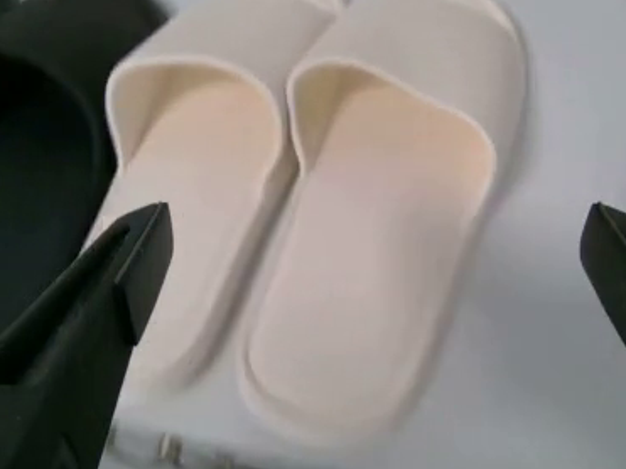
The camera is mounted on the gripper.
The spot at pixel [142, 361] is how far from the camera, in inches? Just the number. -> 10.9
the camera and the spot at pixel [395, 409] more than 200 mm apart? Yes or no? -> Yes
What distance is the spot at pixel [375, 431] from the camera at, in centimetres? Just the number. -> 25.0
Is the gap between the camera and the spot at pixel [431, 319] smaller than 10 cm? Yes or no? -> No
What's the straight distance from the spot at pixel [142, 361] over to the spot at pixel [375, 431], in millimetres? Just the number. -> 119
